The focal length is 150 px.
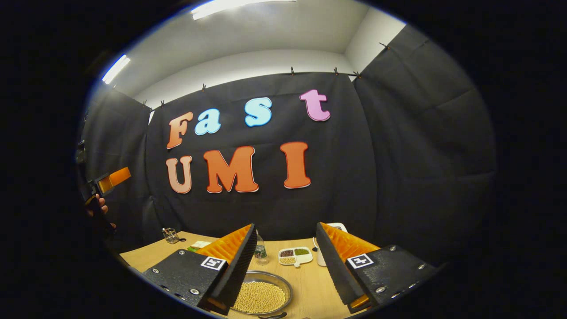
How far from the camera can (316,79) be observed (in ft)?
3.199

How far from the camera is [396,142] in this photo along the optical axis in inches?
27.46

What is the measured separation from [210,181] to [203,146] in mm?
268

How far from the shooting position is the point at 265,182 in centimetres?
84.5

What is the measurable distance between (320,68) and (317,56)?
1.264 feet

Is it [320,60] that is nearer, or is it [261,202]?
[261,202]

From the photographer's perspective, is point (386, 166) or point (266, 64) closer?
point (386, 166)

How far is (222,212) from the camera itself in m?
0.816

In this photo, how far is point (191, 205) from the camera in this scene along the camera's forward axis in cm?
79.4

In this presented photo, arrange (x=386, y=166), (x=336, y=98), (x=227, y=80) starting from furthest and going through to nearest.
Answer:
1. (x=227, y=80)
2. (x=336, y=98)
3. (x=386, y=166)

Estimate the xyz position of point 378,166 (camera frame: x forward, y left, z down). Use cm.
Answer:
(82.0, -63.9, 3.2)

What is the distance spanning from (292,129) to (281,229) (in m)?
0.728

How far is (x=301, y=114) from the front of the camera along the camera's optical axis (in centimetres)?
89.6

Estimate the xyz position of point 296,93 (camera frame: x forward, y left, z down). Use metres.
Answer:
(0.921, -0.086, -0.571)

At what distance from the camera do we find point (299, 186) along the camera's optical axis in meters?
0.834

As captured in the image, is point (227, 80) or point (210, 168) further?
point (227, 80)

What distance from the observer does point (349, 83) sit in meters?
0.972

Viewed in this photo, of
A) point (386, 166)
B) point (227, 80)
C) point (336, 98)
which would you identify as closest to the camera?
point (386, 166)

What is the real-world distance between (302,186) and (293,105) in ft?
2.016

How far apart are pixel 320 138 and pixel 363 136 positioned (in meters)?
0.325

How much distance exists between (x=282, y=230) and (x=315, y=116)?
0.878 meters

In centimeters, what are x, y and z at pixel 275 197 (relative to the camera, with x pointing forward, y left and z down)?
(83.4, 5.5, 23.8)

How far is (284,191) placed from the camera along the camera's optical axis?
838mm
